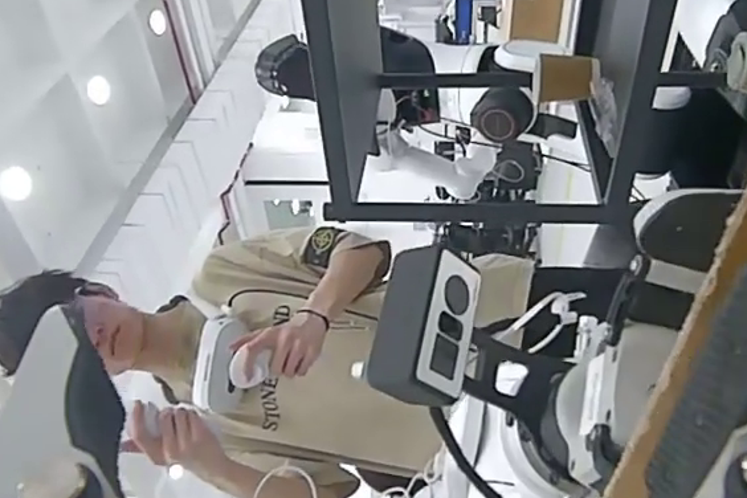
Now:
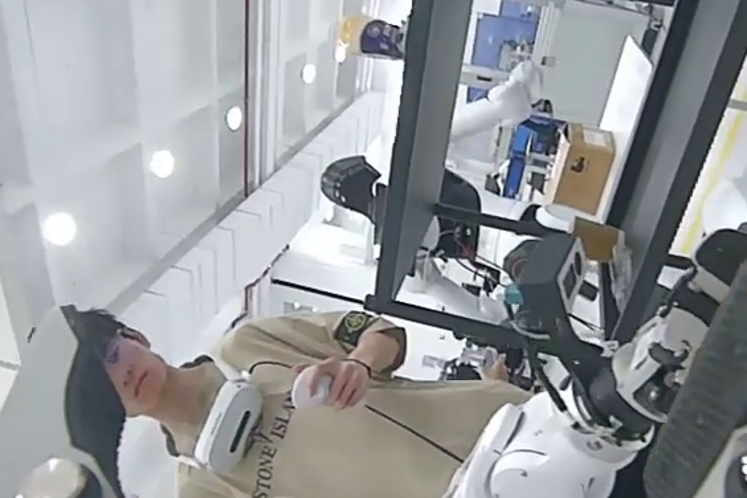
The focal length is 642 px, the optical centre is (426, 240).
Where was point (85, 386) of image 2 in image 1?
on the gripper
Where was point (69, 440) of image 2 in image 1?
on the gripper
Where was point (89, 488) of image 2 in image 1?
on the gripper
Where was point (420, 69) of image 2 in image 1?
out of view
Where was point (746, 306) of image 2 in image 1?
on the gripper
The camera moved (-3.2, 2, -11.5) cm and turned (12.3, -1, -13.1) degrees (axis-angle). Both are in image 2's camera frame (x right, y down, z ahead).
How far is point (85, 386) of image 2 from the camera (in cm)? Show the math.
Match in image 1: it moves with the camera, so can't triangulate
Depth ≈ 9.9 cm
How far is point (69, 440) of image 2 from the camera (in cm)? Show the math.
Match in image 1: it moves with the camera, so can't triangulate
Depth ≈ 8.6 cm
